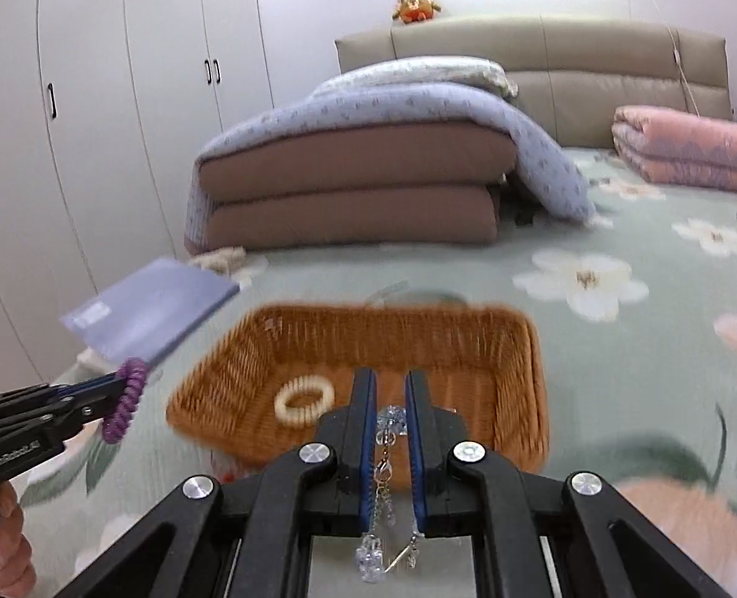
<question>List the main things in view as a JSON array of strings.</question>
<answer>["wardrobe", "headboard", "plush toy", "folded bedding", "floral bedspread", "wicker basket", "hair ties", "beaded jewelry", "plastic folder", "robot grippers", "hand"]</answer>
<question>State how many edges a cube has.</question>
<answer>A cube has twelve edges.</answer>
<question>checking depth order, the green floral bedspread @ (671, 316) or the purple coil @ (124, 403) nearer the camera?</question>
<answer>The purple coil.</answer>
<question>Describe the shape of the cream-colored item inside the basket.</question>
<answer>A round ring</answer>
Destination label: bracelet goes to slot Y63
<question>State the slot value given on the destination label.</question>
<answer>The label gives slot Y63.</answer>
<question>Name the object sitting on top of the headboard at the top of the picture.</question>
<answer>It is a small orange plush toy.</answer>
